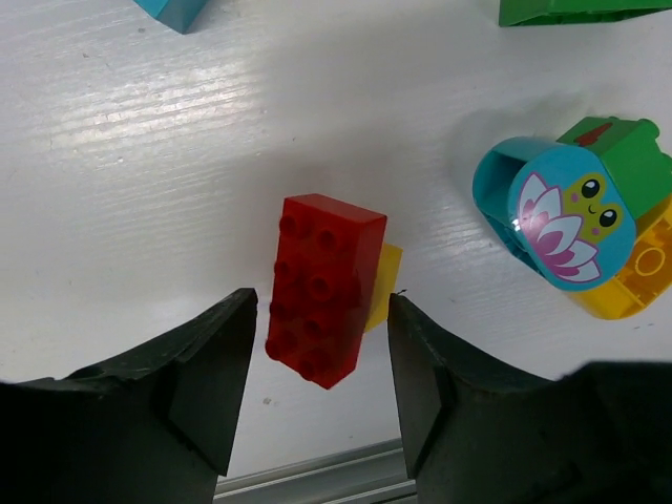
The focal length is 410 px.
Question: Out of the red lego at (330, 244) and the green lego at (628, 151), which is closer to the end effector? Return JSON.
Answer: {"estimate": "red lego"}

